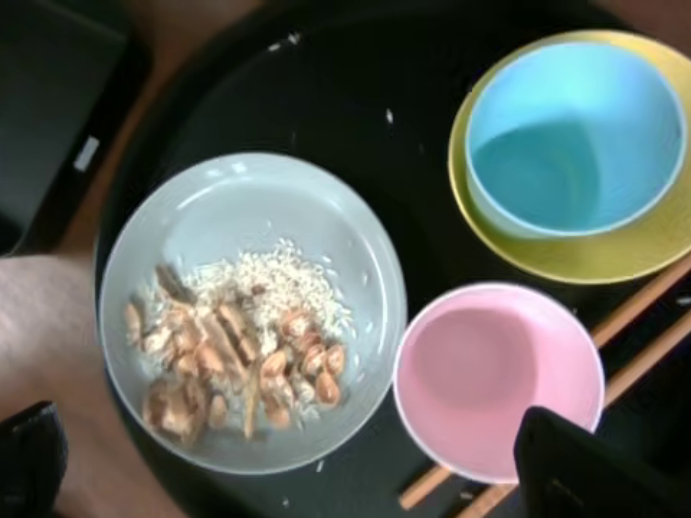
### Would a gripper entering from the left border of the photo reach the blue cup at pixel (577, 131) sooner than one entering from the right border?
no

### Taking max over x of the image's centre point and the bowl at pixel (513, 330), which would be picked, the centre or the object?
the object

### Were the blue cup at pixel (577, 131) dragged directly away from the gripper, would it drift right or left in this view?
right

